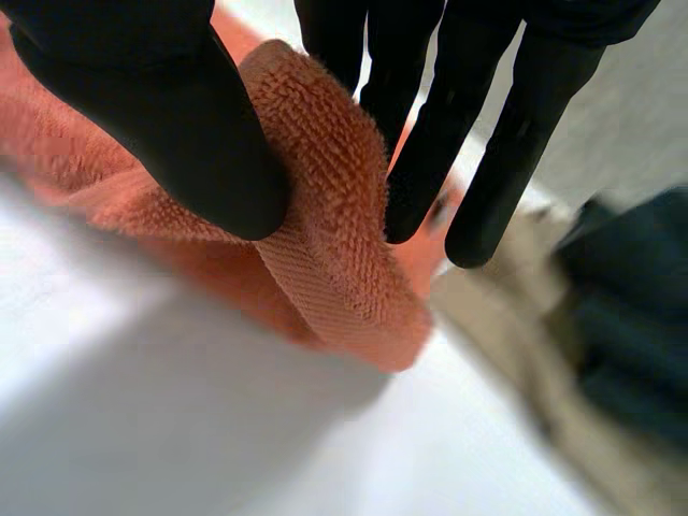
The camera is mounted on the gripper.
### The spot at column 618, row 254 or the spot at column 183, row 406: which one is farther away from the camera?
The spot at column 618, row 254

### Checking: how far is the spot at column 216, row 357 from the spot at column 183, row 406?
24 mm

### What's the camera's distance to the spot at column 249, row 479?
142 mm

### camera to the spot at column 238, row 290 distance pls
190 mm

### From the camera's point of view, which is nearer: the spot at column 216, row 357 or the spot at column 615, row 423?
The spot at column 216, row 357

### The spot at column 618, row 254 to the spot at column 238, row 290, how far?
189 mm

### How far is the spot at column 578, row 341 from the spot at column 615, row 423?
43 mm

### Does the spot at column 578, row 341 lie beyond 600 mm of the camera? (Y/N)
N

